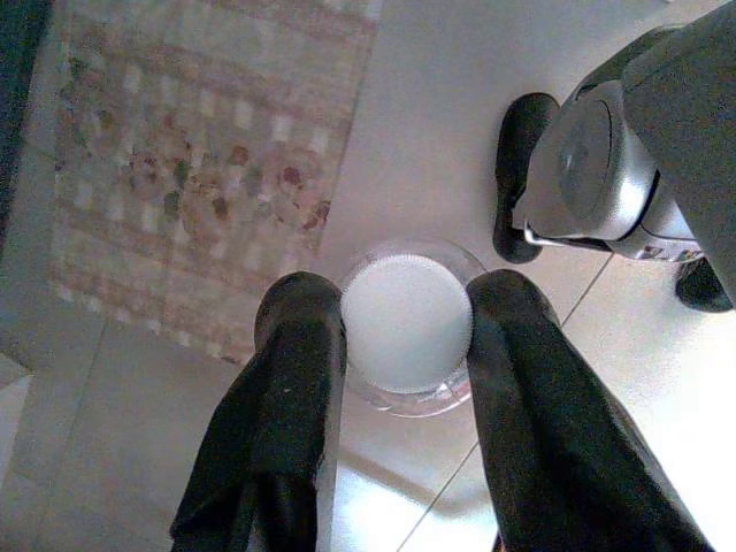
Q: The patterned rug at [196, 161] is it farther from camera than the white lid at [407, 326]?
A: yep
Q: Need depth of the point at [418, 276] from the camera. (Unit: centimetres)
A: 9.3 centimetres
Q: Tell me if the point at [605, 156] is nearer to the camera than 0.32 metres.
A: yep
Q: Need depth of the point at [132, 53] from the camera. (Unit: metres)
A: 0.609 metres
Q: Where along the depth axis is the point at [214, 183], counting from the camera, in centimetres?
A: 63.9 centimetres
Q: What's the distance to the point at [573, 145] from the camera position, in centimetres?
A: 25.2 centimetres
